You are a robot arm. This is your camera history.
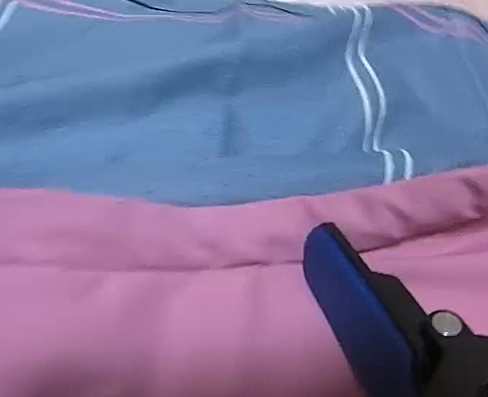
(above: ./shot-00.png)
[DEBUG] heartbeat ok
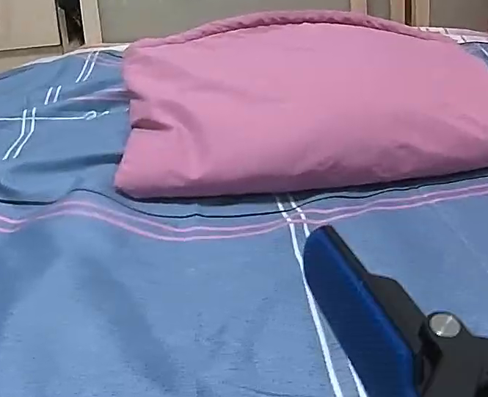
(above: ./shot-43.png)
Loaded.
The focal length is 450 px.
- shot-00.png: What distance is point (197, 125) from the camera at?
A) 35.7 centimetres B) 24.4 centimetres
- B
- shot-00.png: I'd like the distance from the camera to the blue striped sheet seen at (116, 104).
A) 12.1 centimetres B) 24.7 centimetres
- B
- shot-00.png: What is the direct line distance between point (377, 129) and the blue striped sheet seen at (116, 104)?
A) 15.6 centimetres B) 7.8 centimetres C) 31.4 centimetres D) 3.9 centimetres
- A
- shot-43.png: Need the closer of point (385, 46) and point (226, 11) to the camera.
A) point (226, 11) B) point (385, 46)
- B
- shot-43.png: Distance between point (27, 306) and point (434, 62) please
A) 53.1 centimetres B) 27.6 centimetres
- A
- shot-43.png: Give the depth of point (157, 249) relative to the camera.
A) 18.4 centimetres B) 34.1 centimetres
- B
